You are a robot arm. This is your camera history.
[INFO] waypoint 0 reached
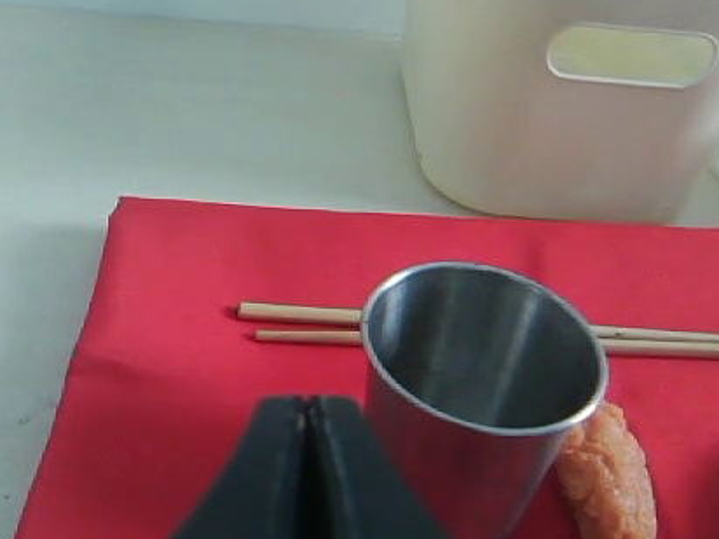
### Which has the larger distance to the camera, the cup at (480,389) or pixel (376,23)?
Pixel (376,23)

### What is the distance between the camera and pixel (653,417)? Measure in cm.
36.4 cm

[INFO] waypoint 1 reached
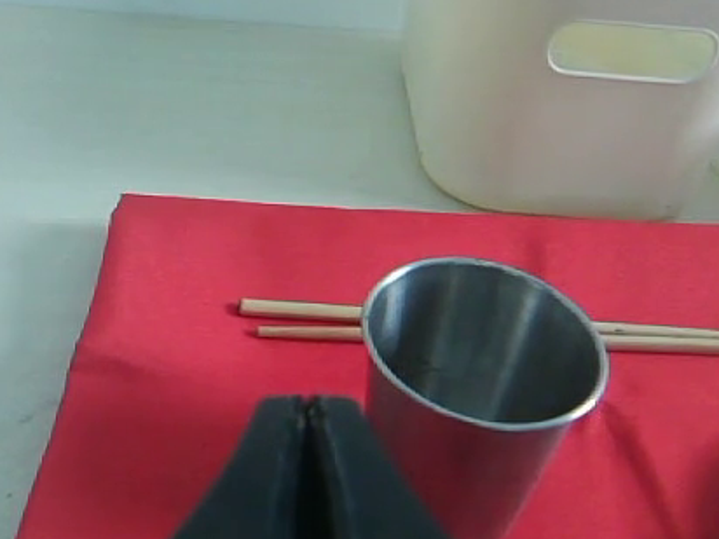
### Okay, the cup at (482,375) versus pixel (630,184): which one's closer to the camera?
The cup at (482,375)

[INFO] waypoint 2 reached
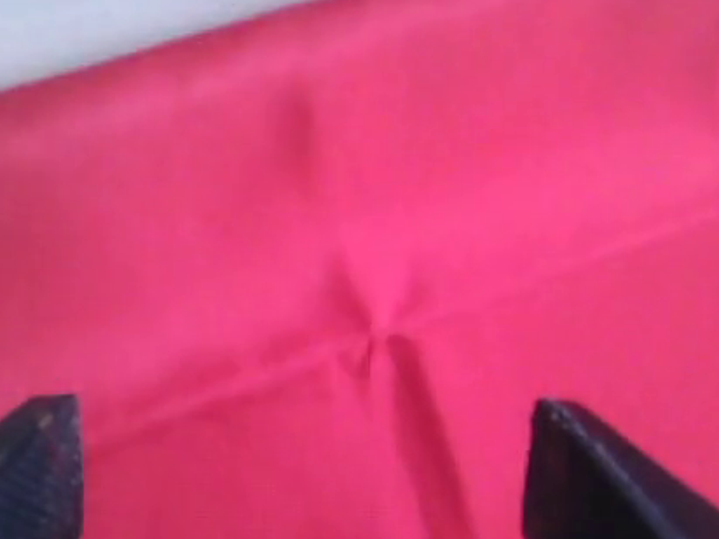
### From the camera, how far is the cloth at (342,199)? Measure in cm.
30.1 cm

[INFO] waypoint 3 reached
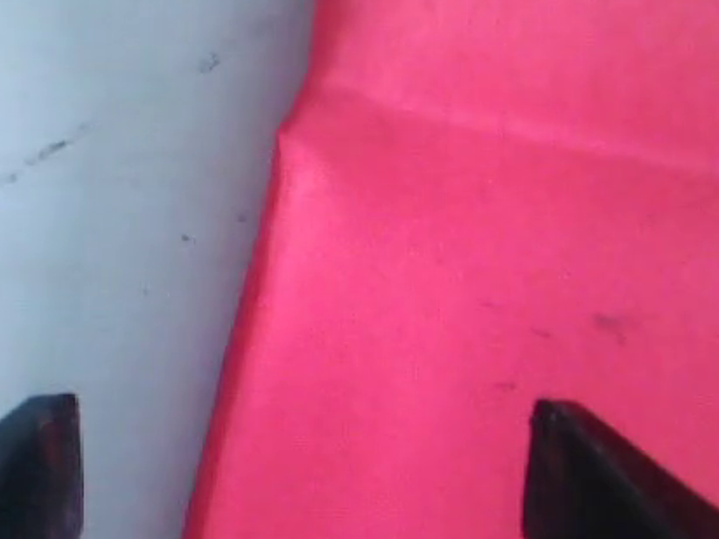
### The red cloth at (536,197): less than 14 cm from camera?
No

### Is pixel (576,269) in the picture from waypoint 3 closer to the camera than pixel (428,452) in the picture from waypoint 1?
Yes

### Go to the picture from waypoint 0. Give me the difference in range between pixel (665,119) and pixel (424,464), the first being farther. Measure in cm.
17.1 cm

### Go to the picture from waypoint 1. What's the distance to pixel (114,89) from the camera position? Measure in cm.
54.4 cm

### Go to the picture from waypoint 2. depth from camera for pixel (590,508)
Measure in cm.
10.1 cm

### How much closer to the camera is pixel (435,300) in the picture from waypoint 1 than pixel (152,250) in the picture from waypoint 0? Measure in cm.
8.9 cm

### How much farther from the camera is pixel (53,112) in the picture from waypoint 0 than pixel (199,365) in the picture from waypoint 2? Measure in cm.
22.3 cm

